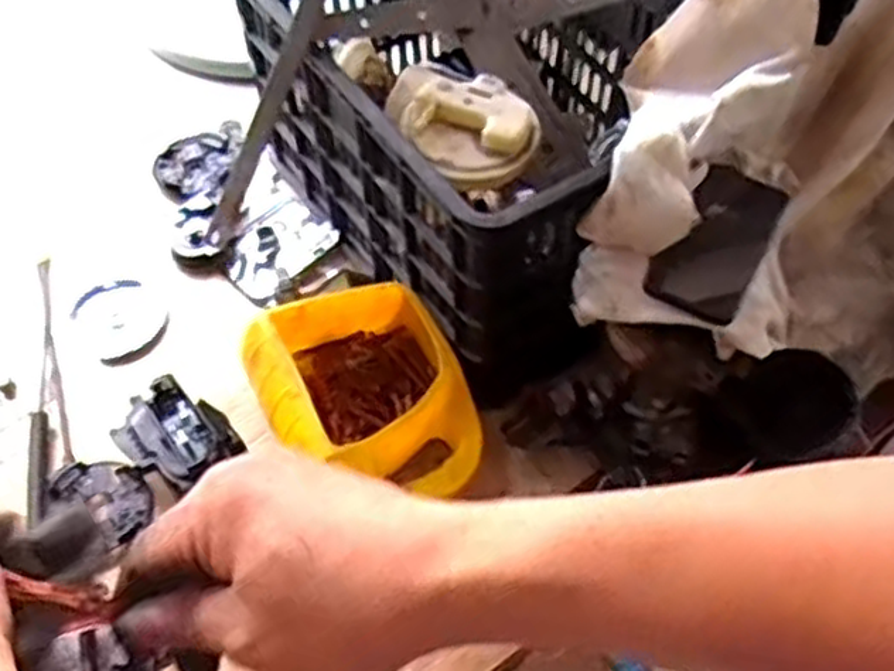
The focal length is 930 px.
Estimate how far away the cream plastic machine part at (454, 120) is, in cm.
82.9
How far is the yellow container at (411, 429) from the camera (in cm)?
87.5
